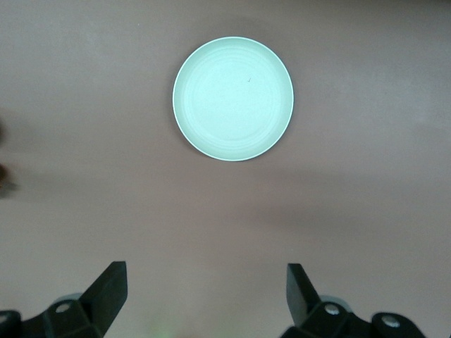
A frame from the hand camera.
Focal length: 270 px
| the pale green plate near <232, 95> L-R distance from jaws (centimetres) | right 2.5 |
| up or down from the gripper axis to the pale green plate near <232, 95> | up |
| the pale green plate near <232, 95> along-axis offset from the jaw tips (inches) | 15.0 |
